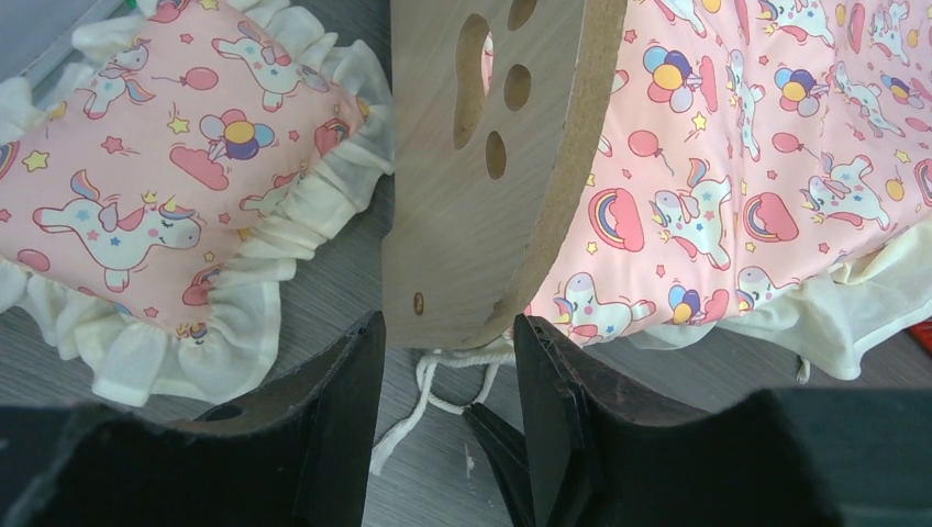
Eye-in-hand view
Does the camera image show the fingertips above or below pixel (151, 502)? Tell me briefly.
The fingertips appear above pixel (151, 502) in the camera image.
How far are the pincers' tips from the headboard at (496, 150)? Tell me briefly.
Close to 63 mm.
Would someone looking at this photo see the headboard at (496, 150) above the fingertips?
Yes.
